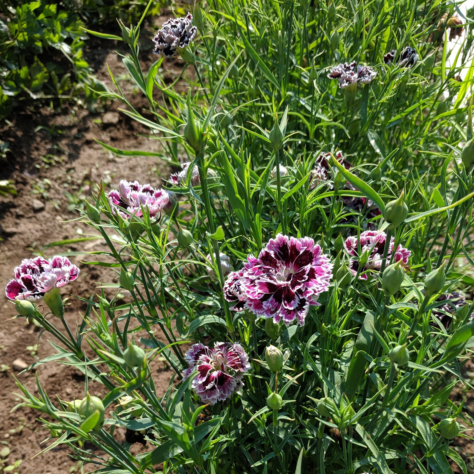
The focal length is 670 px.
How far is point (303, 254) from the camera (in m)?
0.51
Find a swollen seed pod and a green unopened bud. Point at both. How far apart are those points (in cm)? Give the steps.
Swollen seed pod: pixel (396, 211), depth ≈ 45.4 cm
Green unopened bud: pixel (193, 129), depth ≈ 44.5 cm
Offset in the image plane ≈ 14.8 cm
Depth offset = 45.4 − 44.5 = 0.9 cm
Distance = √(offset in the image plane² + depth offset²) = √(14.8² + 0.9²) = 14.8 cm
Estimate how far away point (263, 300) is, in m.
0.49
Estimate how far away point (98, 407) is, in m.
0.43
